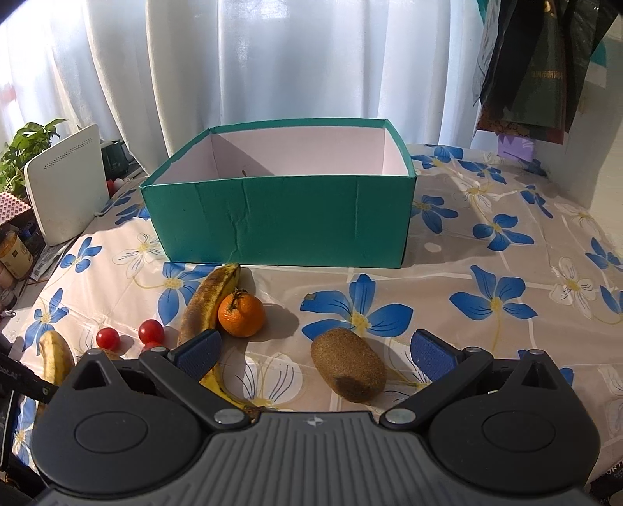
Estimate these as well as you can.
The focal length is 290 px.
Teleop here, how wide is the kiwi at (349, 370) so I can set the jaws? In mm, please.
Approx. 42 mm
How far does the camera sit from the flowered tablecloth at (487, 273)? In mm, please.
Approx. 296 mm
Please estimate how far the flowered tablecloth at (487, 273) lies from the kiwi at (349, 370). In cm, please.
Approx. 21.4 cm
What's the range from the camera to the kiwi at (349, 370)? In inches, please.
Approx. 7.6 in
